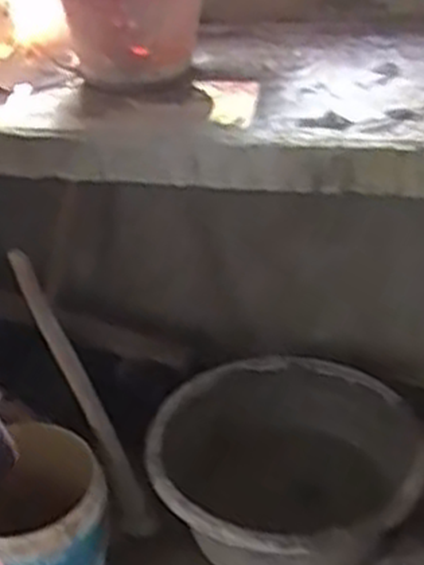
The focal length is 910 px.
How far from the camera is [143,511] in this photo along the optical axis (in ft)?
5.878

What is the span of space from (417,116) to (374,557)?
0.918 meters

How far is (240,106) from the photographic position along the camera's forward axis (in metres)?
1.323

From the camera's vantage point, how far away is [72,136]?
1.354 meters

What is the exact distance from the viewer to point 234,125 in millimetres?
1289

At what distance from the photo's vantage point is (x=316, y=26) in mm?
1514

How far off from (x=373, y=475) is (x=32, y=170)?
826 millimetres

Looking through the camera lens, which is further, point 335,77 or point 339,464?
point 339,464

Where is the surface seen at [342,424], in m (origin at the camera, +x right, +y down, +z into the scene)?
(0.250, 0.275, 1.799)

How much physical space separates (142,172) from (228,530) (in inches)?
24.30

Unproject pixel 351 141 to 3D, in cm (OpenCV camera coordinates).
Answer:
(18.5, -18.8, 124.4)

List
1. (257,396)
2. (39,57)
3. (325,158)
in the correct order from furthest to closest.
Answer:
(257,396), (39,57), (325,158)

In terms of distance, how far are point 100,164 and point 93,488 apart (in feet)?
1.843

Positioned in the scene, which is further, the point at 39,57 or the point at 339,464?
the point at 339,464

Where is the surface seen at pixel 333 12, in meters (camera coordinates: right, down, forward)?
(0.193, -0.435, 1.503)

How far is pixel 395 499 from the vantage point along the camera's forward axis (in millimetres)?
1616

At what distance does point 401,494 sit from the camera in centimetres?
162.9

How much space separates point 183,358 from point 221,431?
0.692ft

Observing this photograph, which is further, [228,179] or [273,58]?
[273,58]

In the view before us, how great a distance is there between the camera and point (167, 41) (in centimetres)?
131.8

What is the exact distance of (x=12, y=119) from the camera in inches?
54.90

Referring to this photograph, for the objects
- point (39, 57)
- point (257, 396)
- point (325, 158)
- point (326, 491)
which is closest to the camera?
point (325, 158)

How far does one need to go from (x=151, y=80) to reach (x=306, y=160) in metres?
0.284
